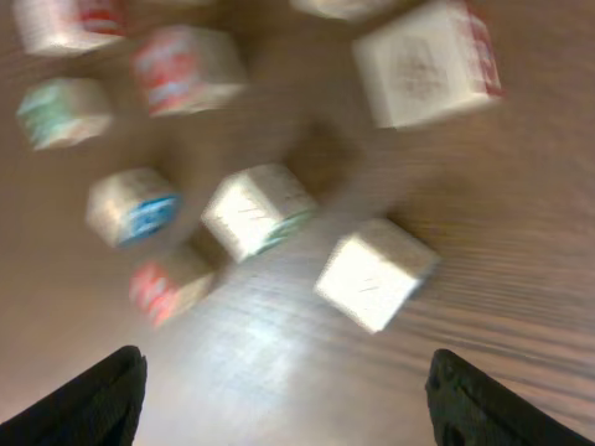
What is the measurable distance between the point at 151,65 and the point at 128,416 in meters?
0.165

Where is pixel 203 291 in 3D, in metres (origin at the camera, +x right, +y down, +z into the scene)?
(-0.061, 0.045, 0.260)

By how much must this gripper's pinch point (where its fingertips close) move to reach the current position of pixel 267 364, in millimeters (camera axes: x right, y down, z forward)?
(-15, 52, 150)

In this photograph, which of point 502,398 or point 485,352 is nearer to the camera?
point 502,398

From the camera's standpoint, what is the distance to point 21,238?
0.403 meters

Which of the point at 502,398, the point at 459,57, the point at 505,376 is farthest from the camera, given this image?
the point at 505,376

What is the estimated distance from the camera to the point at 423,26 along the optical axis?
0.124 m

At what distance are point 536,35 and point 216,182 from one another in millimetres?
164

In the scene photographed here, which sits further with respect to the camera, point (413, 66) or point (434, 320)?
point (434, 320)

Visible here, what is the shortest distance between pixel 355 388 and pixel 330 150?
12.4 cm

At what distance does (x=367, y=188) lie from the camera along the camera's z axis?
18.2cm

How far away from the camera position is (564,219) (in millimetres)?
144

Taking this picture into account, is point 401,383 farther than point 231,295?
No

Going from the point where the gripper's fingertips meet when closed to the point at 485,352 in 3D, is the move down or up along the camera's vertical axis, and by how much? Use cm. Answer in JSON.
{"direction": "down", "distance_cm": 2.0}

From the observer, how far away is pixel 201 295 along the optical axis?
0.261 metres

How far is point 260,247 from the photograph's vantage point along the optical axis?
18.9cm

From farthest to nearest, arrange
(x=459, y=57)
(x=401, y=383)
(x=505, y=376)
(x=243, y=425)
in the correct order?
(x=243, y=425) > (x=401, y=383) > (x=505, y=376) > (x=459, y=57)

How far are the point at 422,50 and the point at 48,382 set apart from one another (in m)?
0.524

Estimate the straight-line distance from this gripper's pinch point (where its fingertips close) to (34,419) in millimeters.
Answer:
51

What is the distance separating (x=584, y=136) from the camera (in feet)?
0.443

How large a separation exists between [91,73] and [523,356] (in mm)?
303

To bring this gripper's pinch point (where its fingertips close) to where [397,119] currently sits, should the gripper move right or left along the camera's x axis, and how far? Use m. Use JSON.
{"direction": "right", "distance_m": 0.037}

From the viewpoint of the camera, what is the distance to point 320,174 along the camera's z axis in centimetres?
19.3

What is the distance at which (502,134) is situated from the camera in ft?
0.485

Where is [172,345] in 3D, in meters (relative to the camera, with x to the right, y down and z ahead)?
(-0.093, 0.091, 0.296)

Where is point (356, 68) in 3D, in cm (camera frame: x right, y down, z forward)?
(2.5, -6.6, 17.1)

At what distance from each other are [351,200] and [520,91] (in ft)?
0.257
